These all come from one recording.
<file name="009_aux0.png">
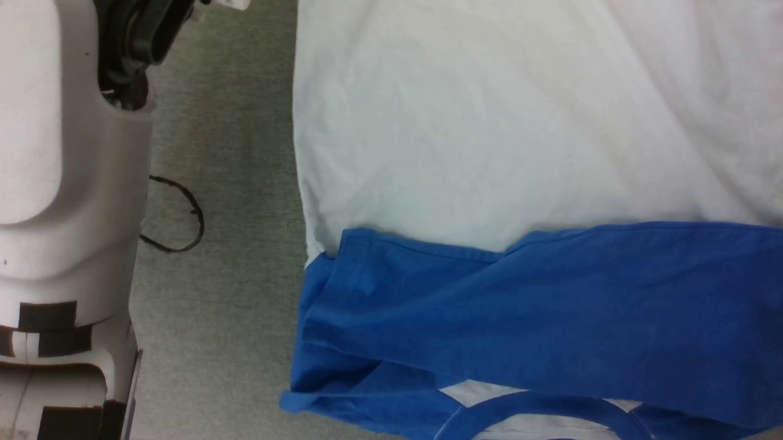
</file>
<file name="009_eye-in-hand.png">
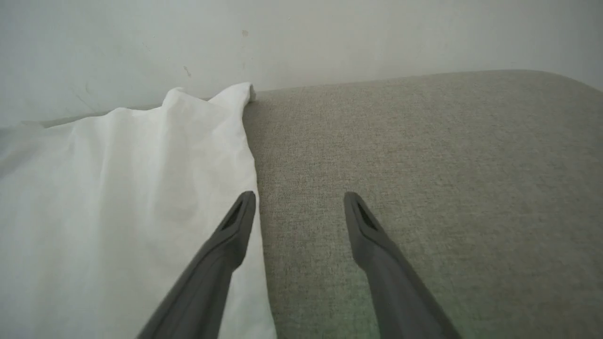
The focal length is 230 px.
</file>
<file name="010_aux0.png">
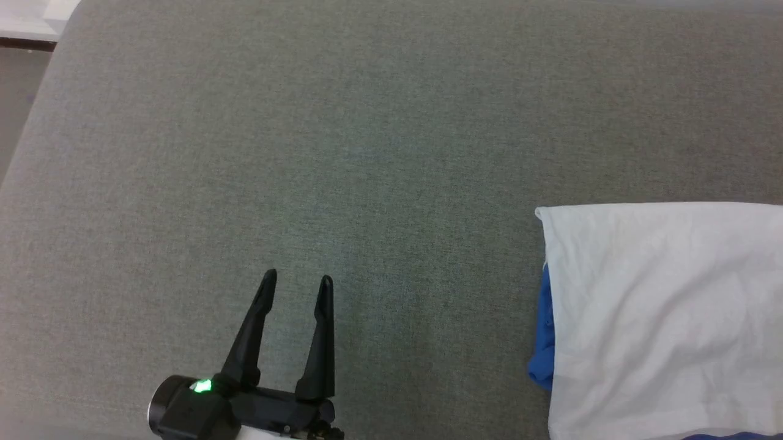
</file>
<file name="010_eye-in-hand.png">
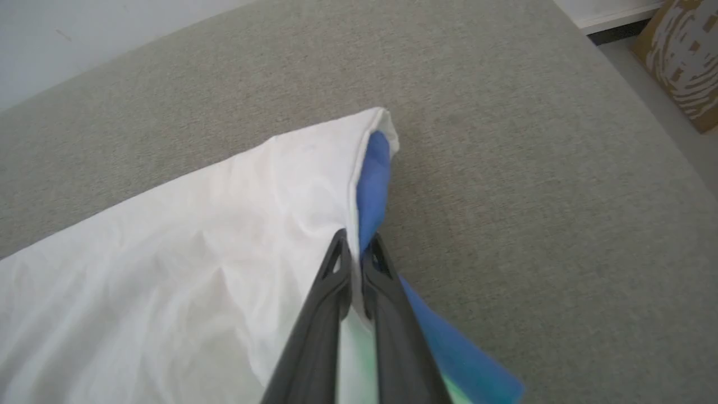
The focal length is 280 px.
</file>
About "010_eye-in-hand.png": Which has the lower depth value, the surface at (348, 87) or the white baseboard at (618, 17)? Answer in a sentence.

From the camera's viewpoint, the closer of the surface at (348, 87) and the white baseboard at (618, 17) is the surface at (348, 87).

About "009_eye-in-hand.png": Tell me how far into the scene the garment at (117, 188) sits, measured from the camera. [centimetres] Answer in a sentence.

The garment at (117, 188) appears at a camera distance of 16.2 centimeters.

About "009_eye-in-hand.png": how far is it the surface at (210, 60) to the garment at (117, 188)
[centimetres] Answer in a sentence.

Between the surface at (210, 60) and the garment at (117, 188), the distance is 30.3 centimeters.

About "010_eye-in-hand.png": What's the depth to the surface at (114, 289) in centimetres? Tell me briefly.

The depth of the surface at (114, 289) is 15.3 centimeters.

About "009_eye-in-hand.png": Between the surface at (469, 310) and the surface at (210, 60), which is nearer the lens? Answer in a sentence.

For the surface at (210, 60) versus the surface at (469, 310), closer to the camera is the surface at (469, 310).

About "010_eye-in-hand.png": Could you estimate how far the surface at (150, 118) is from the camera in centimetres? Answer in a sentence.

The distance from the camera to the surface at (150, 118) is 22.8 centimeters.

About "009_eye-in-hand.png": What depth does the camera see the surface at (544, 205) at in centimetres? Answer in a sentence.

The distance between the lens and the surface at (544, 205) is 12.3 centimeters.

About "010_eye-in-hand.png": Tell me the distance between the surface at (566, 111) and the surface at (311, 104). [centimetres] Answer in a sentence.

The real-world distance between the surface at (566, 111) and the surface at (311, 104) is approximately 17.6 centimeters.

